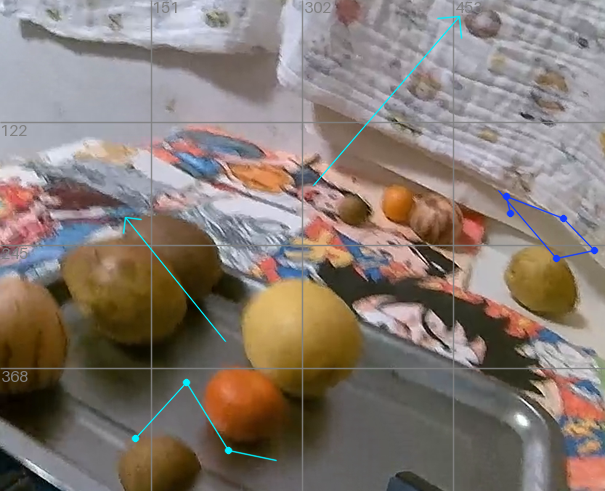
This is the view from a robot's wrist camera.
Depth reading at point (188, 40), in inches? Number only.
24.1

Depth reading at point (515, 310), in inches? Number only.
17.5

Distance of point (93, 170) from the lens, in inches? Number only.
18.4

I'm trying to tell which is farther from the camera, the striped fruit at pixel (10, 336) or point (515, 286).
point (515, 286)

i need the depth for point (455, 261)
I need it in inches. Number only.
19.6

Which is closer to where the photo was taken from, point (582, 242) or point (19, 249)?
point (19, 249)

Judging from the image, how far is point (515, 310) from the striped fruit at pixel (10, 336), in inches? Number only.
15.5

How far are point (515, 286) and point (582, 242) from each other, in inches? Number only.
4.6

